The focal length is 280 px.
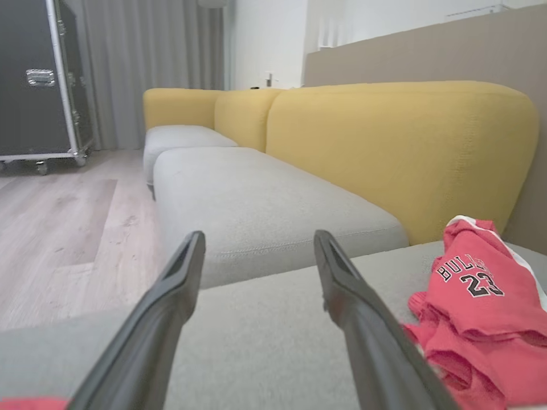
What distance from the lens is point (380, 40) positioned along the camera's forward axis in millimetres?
1214

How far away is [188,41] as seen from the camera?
302.6 centimetres

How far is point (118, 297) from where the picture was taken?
0.828m

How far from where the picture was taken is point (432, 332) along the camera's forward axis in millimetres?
257

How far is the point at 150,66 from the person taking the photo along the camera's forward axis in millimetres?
2932

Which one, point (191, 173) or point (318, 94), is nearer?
point (191, 173)

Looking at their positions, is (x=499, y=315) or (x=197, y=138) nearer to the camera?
(x=499, y=315)

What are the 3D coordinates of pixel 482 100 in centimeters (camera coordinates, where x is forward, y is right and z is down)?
(64.1, 46.4, -23.2)

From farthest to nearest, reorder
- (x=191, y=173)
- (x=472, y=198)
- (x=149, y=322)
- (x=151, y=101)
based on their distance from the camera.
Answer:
(x=151, y=101) → (x=191, y=173) → (x=472, y=198) → (x=149, y=322)

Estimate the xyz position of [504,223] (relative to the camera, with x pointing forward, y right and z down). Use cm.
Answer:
(79.2, 64.1, 5.2)

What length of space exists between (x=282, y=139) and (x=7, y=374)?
1.316 meters

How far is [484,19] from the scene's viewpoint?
855 millimetres

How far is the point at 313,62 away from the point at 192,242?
181.3cm

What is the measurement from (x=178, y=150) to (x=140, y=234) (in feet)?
1.397

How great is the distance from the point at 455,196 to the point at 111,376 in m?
0.784

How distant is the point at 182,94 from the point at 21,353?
2527 millimetres

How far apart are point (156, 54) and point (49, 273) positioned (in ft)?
9.103

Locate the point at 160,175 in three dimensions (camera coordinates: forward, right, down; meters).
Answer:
(1.071, -0.439, -0.116)

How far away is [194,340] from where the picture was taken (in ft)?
0.858

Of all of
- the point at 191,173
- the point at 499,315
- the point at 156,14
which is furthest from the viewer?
the point at 156,14

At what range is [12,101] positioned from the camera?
174.4 centimetres

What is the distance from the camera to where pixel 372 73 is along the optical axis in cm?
126.9

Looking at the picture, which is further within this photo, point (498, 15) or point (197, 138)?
point (197, 138)
